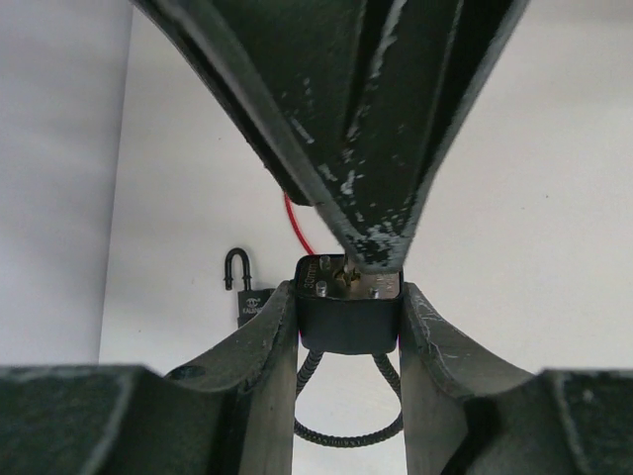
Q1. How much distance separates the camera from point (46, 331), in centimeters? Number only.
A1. 63.2

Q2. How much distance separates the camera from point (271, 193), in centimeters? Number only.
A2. 51.6

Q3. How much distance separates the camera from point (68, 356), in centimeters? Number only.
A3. 66.6

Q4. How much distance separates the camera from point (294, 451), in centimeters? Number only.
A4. 50.8

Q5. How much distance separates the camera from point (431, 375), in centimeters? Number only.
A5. 7.5

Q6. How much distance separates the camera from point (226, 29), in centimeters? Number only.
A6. 6.7

